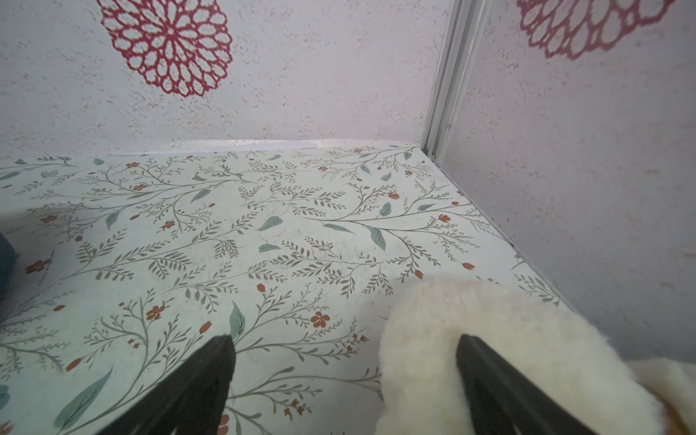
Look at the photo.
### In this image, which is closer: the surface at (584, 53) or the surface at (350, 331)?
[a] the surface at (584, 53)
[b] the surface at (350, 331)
b

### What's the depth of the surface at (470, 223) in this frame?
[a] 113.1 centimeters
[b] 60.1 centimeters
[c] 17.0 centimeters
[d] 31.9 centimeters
d

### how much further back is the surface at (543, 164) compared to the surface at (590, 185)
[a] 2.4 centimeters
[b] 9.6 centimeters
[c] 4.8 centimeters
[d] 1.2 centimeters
c

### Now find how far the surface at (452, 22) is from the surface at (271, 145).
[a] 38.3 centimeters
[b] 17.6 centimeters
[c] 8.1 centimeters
a

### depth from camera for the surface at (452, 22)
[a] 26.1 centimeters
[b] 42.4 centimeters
b

